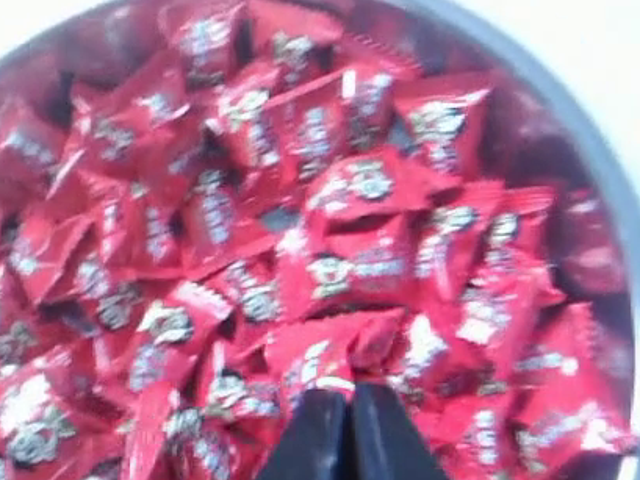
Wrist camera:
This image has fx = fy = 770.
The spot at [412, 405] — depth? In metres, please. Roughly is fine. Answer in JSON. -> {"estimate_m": 0.22}
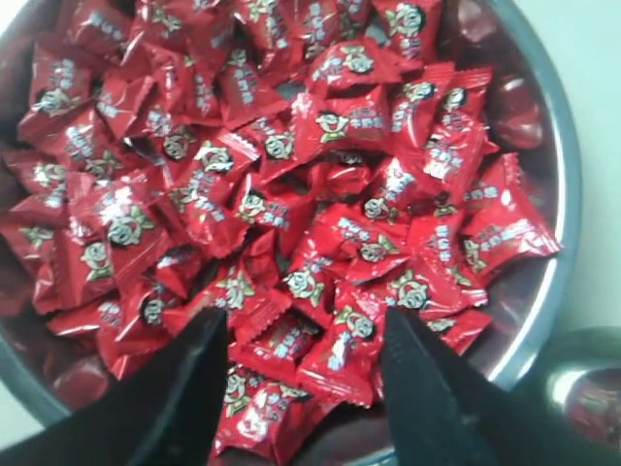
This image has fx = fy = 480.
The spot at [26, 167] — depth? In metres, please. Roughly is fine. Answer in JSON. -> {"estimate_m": 0.19}
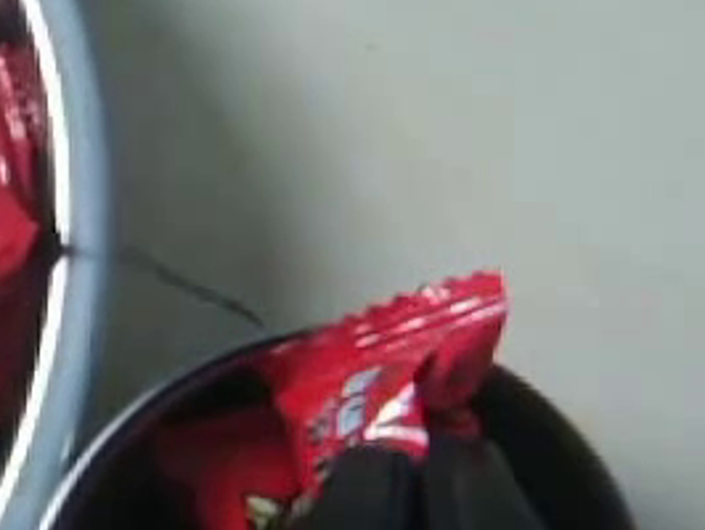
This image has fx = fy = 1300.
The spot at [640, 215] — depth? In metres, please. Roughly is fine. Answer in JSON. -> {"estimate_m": 0.23}
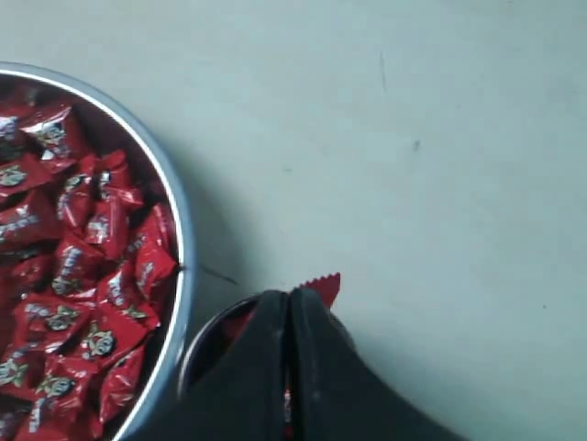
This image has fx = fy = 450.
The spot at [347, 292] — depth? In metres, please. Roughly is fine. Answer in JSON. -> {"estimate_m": 0.25}
